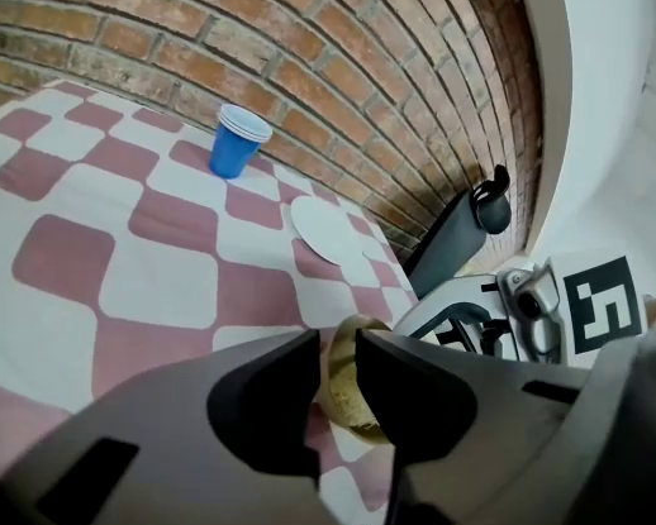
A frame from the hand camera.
**Question:** Which is nearest the camera out of pixel column 369, row 122 and pixel column 431, row 216?
**Answer:** pixel column 369, row 122

**Question:** Which is nearest the camera out of pixel column 174, row 148 and pixel column 188, row 124?
**Answer:** pixel column 174, row 148

**Question:** Which is nearest the camera out of pixel column 210, row 158 and pixel column 502, row 209?
**Answer:** pixel column 210, row 158

**Question:** Is pixel column 300, row 243 out past 10 centimetres from the camera?
**Answer:** Yes.

**Question:** How far does pixel column 300, row 243 sit from pixel column 188, row 124 (centimeters)? No need to be exact. Number only.
**Answer:** 30

**Question:** how far apart pixel column 174, row 148 and pixel column 369, row 122
Measure in centimeters. No need to be exact. Number only.
**Answer:** 36

